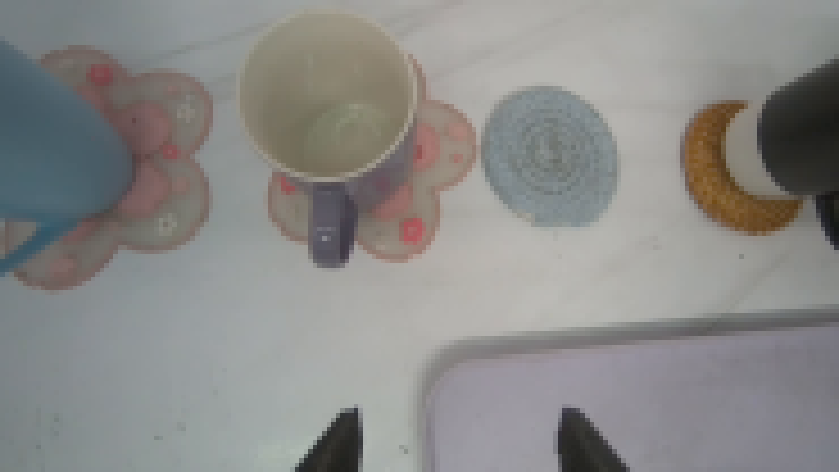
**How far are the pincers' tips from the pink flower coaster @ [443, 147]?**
20.8 cm

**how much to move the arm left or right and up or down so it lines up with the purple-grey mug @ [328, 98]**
left: 9.1 cm, up: 5.0 cm

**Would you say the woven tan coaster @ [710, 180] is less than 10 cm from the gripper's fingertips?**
no

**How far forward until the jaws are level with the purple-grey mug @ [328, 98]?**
19.6 cm

